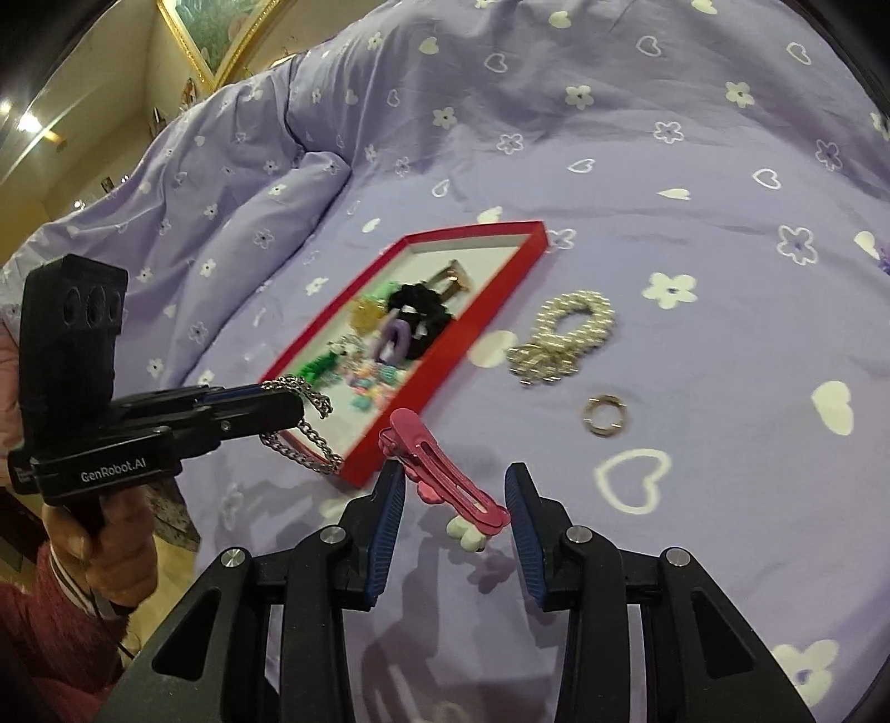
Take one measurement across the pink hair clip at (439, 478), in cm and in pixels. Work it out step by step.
Real span ≈ 5.6 cm
Endpoints: (389, 424), (493, 535)
Span in pixels = √((493 - 389)² + (535 - 424)²) = 152 px
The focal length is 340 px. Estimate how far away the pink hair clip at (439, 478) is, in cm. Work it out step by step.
Depth = focal length × real span / span in pixels = 340 × 5.6 / 152 = 12.5 cm
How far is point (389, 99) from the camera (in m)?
0.49
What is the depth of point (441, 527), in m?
0.17
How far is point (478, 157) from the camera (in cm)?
46.0
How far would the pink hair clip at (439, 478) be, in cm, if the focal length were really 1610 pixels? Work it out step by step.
Depth = focal length × real span / span in pixels = 1610 × 5.6 / 152 = 59.3 cm
